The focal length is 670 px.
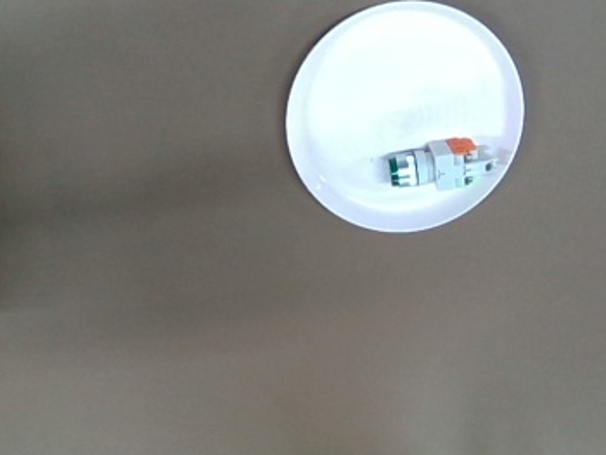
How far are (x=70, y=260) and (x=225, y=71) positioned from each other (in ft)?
0.715

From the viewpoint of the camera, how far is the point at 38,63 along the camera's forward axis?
0.517 metres

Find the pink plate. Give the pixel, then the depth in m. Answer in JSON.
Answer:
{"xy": [350, 104], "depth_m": 0.527}

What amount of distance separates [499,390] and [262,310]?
0.246 m

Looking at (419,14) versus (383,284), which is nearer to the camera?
(419,14)

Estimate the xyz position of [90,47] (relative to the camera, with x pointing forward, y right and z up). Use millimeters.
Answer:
(512, -162, 137)

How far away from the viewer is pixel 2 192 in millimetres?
561

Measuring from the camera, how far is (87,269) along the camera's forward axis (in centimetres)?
59.1

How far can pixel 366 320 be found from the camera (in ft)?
2.015

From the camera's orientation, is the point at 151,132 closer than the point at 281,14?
No

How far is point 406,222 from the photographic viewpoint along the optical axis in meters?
0.558

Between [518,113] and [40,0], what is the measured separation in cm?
37.2

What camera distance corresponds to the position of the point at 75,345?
2.044ft

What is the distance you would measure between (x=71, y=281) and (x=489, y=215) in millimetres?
370

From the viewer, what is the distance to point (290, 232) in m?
0.577

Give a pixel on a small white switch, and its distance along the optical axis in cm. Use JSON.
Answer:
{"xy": [445, 165], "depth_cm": 51.5}

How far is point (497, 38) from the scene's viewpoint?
20.11 inches

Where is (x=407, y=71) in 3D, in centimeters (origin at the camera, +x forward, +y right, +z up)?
(51.8, 8.1, 12.0)
